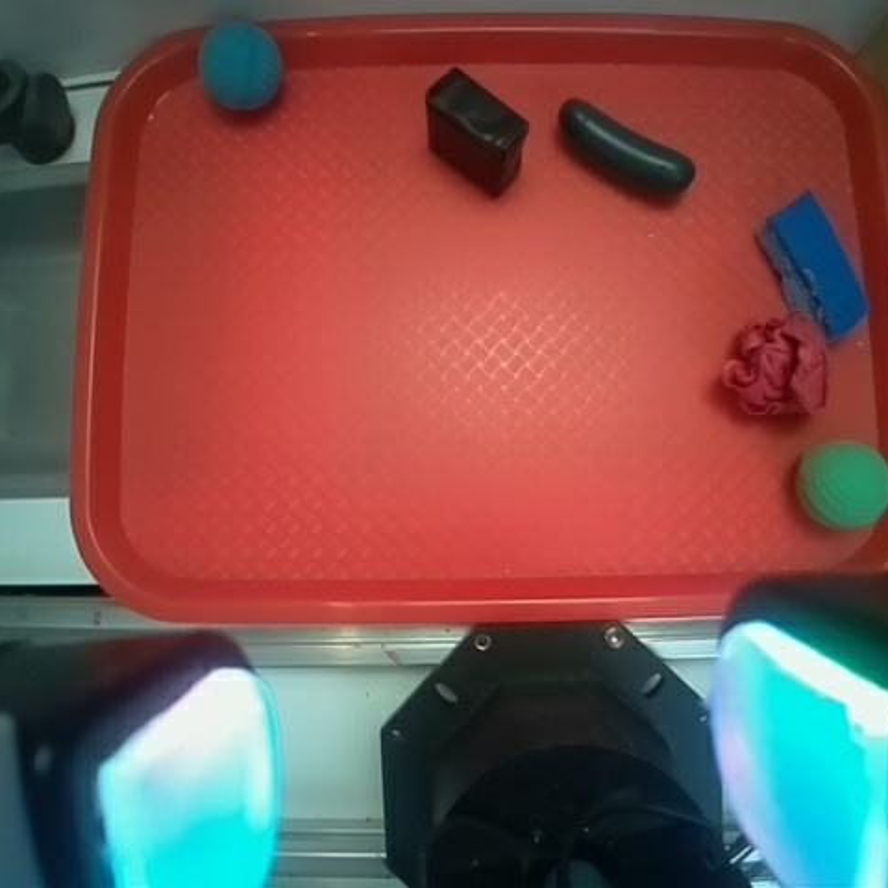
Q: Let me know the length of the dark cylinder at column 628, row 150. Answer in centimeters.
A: About 7.3 cm.
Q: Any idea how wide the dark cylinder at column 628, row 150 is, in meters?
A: 0.024 m
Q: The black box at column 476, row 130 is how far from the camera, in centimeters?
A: Depth: 27.5 cm.
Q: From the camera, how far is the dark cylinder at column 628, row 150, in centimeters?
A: Depth: 29.9 cm.
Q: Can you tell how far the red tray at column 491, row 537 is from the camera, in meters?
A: Roughly 0.296 m from the viewpoint.
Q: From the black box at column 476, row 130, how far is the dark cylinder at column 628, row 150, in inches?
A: Around 3.1 in.
